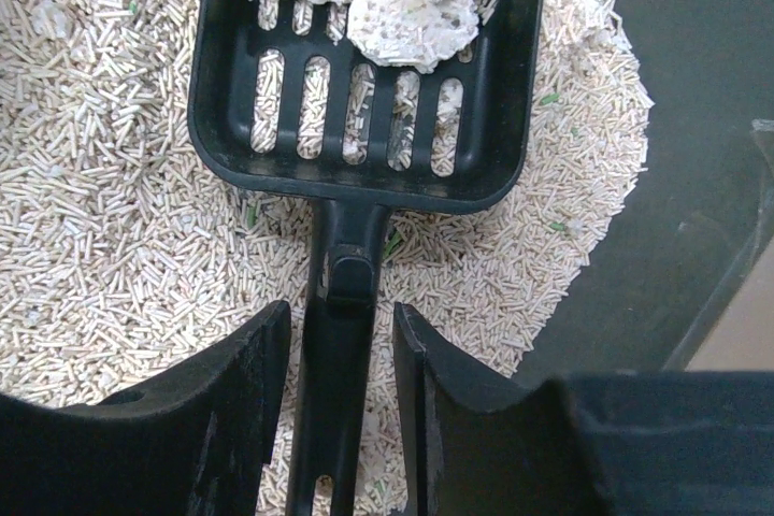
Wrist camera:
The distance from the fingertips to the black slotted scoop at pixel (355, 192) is 4cm.
